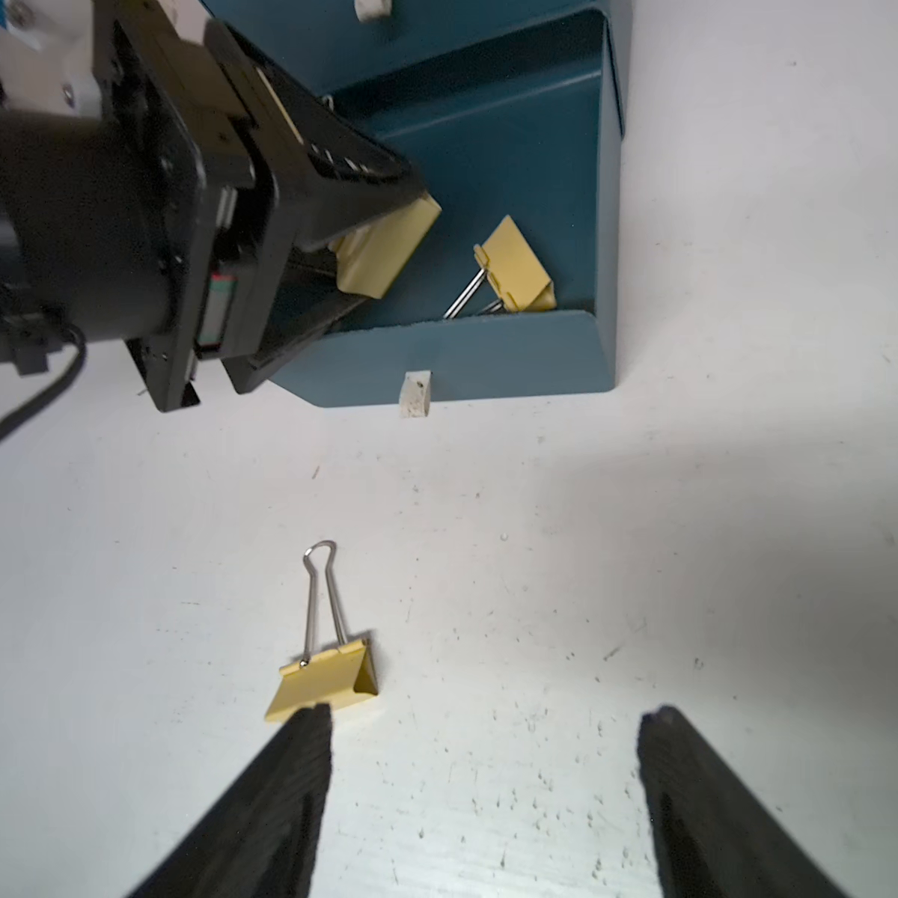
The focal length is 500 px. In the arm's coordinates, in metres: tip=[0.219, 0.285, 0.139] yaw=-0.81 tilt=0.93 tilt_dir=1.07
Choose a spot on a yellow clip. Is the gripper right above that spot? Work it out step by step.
Yellow clip: at (331, 678)
Going straight down, the gripper lands at: (603, 702)
Gap right in the picture ≈ -0.124 m
Gap up in the picture ≈ 0.008 m
Picture right, in the arm's axes = (cos(yaw), sin(yaw)) = (cos(-0.81), sin(-0.81)) = (0.689, -0.724)
Picture up, in the arm's axes = (-sin(yaw), cos(yaw)) = (0.724, 0.689)
Move = gap right × picture right + gap up × picture up = -0.124 × (0.689, -0.724) + 0.008 × (0.724, 0.689) = (-0.080, 0.095) m
Target = tip + move = (0.219, 0.285) + (-0.080, 0.095) = (0.139, 0.380) m
Length of the move = √((-0.080)² + 0.095²) = 0.124 m
Lined up (within 0.02 m)? 0.124 ≥ 0.02, so no
